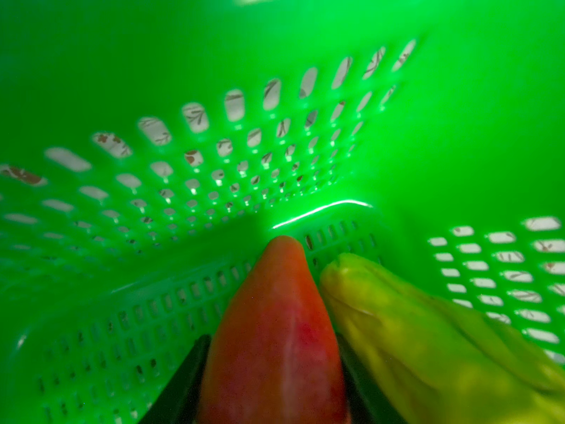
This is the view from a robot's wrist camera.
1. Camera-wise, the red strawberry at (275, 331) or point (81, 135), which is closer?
That would be point (81, 135).
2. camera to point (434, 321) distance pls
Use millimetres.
About 74 mm.
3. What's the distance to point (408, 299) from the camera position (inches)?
Roughly 3.2 in from the viewpoint.
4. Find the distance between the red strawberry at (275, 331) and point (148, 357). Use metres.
approx 0.075 m
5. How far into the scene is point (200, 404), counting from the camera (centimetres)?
It's 6.2 cm away.
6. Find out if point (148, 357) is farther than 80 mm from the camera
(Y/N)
Y
